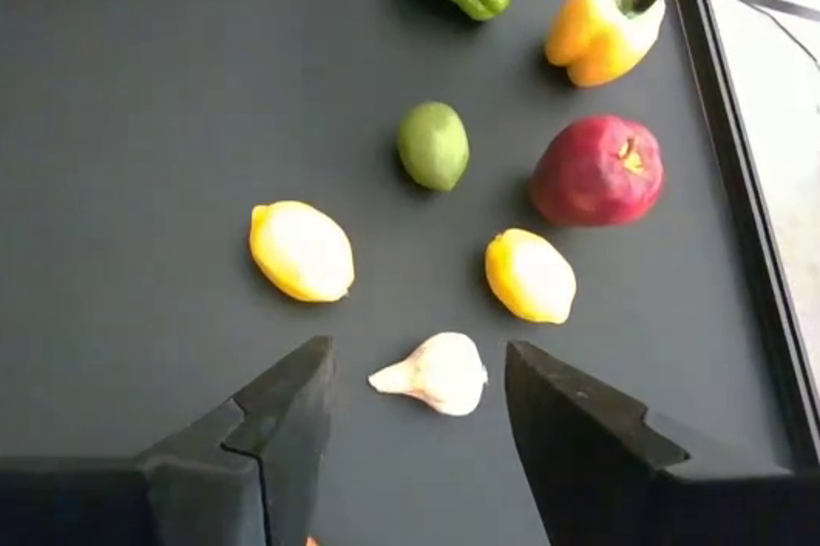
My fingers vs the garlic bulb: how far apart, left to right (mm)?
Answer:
right 20
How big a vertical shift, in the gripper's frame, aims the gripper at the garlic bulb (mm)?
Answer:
down 102
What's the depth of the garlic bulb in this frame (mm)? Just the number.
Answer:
289
